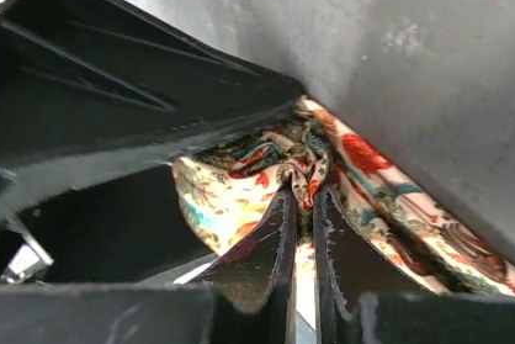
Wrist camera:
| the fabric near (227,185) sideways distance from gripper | 2.3cm to the left |
